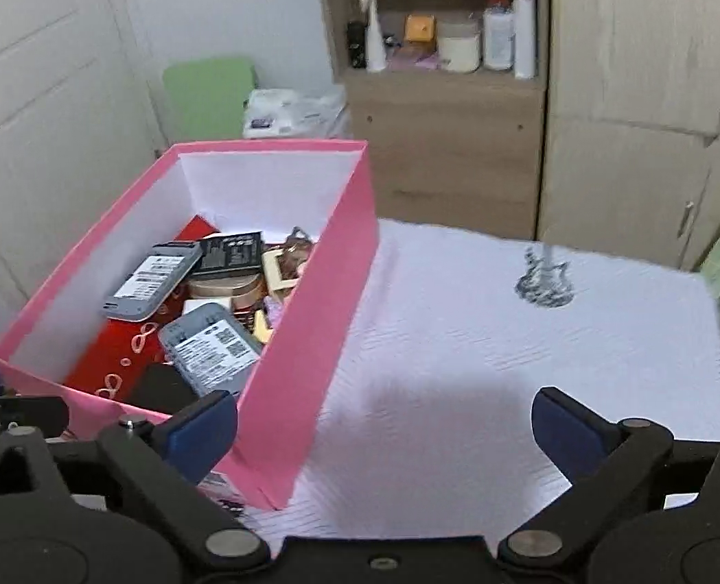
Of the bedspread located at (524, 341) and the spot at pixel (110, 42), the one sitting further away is the spot at pixel (110, 42).
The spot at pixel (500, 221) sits 129.2 cm from the camera.
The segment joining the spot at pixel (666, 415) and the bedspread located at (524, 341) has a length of 13.2 cm.
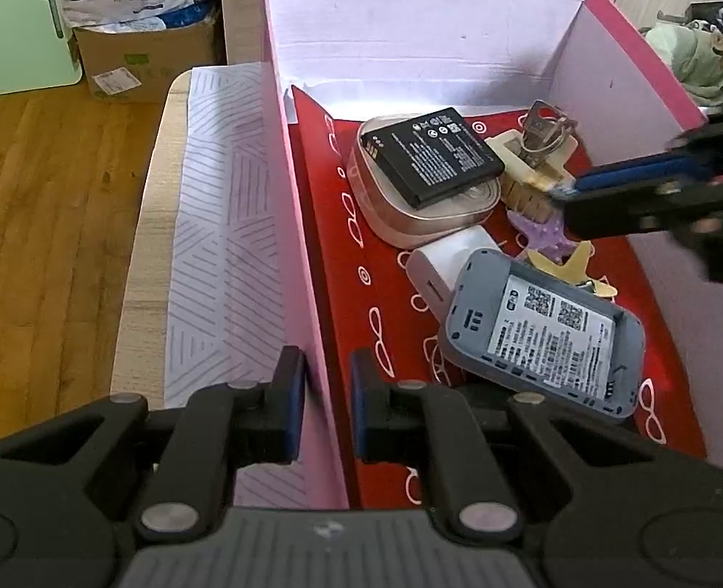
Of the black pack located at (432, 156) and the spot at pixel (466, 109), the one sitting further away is the spot at pixel (466, 109).
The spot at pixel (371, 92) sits 33.5 cm from the camera.
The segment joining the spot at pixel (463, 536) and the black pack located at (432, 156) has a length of 24.1 cm.
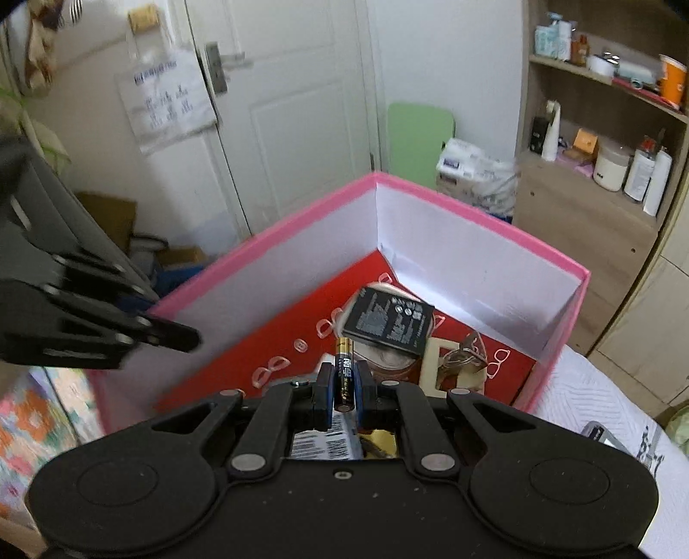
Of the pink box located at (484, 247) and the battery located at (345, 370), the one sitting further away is the pink box.
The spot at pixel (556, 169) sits 73.9 cm from the camera.
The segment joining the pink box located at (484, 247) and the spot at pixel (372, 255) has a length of 11.8 cm.
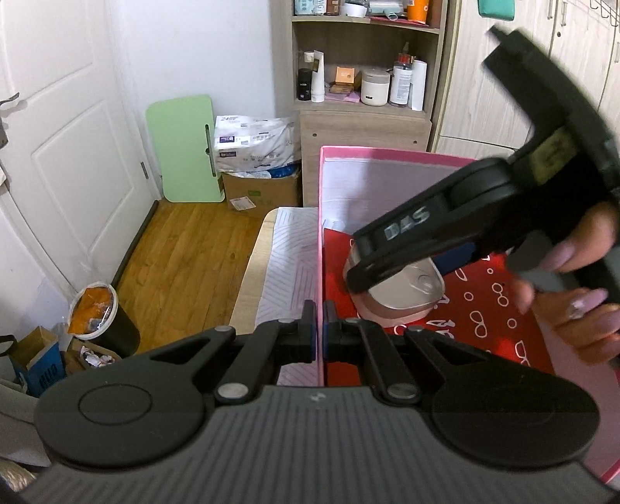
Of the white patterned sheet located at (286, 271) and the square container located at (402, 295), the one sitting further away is the white patterned sheet.
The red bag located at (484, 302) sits 23.4 cm from the camera.
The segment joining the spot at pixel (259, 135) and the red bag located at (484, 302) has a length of 107.8 cm.
